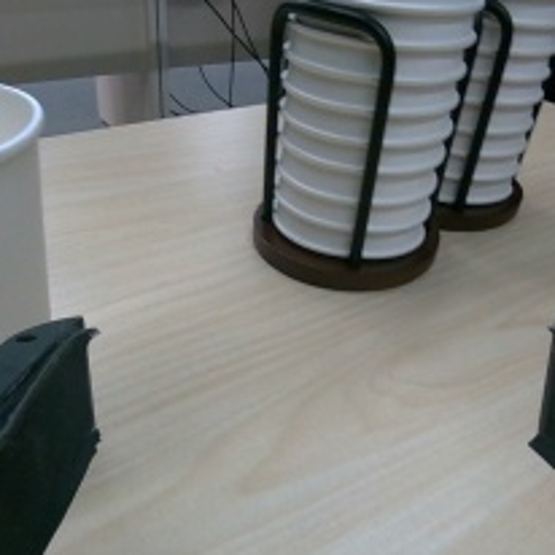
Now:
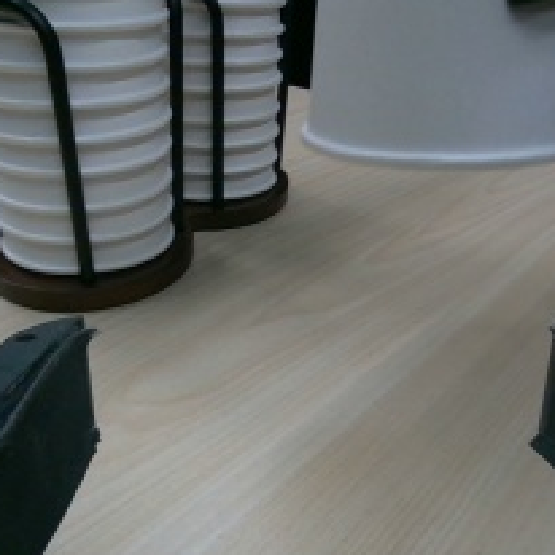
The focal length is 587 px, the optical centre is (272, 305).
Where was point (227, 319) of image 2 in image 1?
[474, 319]
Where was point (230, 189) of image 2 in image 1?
[473, 195]
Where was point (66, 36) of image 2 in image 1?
[400, 53]
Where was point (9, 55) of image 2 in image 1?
[340, 63]
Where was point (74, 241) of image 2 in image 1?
[351, 228]
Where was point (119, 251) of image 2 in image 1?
[384, 242]
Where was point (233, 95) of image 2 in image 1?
[500, 108]
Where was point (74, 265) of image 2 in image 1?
[344, 249]
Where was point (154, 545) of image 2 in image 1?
[437, 507]
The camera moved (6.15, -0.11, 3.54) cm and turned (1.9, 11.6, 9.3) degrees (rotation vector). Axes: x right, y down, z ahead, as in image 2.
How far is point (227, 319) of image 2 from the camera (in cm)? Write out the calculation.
Same point in image 1: (474, 319)
Lens distortion: small
Corrected for the turn = (474, 319) rotated by (-1.9, -11.6, -9.3) degrees = (350, 315)
Disparity in x = 350 - 227 = 123 px
Pixels from centre = 350 - 272 = 78 px
Depth = (focal length * move right - pixels from centre * move ahead) / disparity = (587 * 6.15 - 78 * 3.54) / 123 = (3610.05 - 276.12) / 123 = 3333.93 / 123 = 27.1 cm
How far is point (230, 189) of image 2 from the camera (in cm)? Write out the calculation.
Same point in image 1: (473, 195)
Lens distortion: small
Corrected for the turn = (473, 195) rotated by (-1.9, -11.6, -9.3) degrees = (329, 199)
Disparity in x = 329 - 230 = 99 px
Pixels from centre = 329 - 272 = 57 px
Depth = (focal length * move right - pixels from centre * move ahead) / disparity = (587 * 6.15 - 57 * 3.54) / 99 = (3610.05 - 201.78) / 99 = 3408.27 / 99 = 34.4 cm
